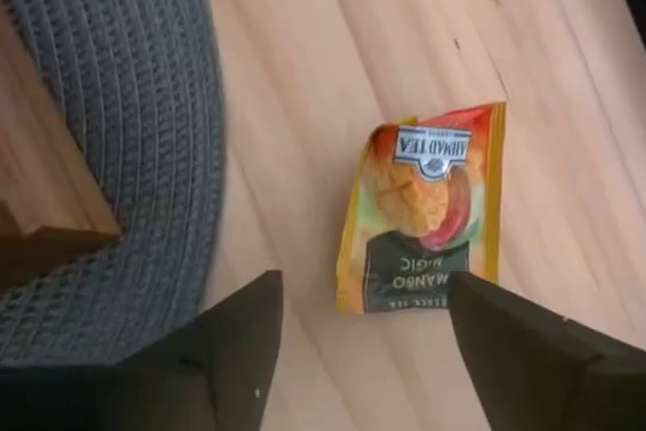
the orange tea sachet at (425, 207) target offset from the gripper tips: 2 centimetres right / 1 centimetre up / 3 centimetres forward
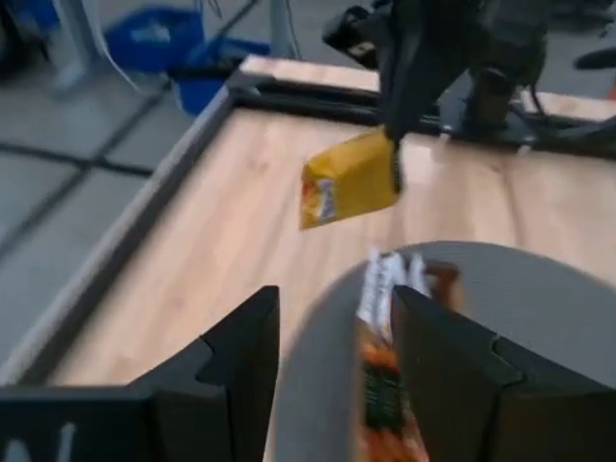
the yellow tea sachet at (349, 180) target offset from the gripper tips: 2 centimetres right / 0 centimetres up / 15 centimetres forward
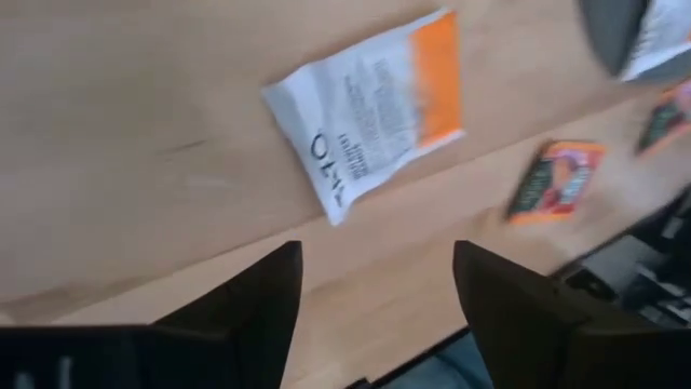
the white-and-orange sachet at (373, 103) target offset from the gripper tips: 0 centimetres left / 4 centimetres up / 4 centimetres forward
